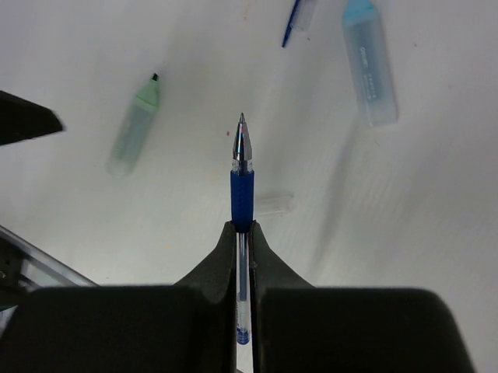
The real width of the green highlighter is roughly 2.4 centimetres.
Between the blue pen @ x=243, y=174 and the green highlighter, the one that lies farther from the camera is the green highlighter.
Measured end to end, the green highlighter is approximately 10.5 centimetres.
